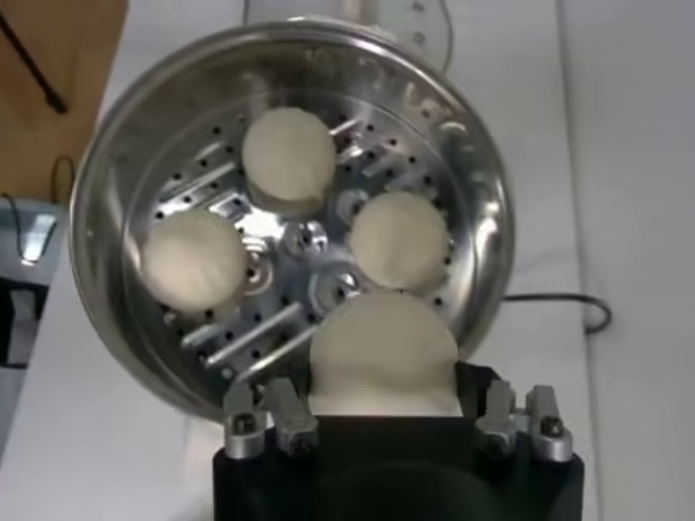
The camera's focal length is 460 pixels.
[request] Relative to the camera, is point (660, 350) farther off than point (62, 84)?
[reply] No
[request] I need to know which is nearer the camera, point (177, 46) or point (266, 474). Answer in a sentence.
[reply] For point (177, 46) versus point (266, 474), closer to the camera is point (266, 474).
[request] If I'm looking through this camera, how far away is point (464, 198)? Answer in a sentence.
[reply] Measured from the camera, point (464, 198) is 37.4 centimeters away.
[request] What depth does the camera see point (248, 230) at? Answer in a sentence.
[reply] In camera coordinates, point (248, 230) has a depth of 38.2 centimeters.
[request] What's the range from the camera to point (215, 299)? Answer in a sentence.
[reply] By my estimate, point (215, 299) is 34.3 centimeters from the camera.
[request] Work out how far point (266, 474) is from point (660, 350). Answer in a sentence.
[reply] In the real scene, point (266, 474) and point (660, 350) are separated by 54.9 centimeters, point to point.
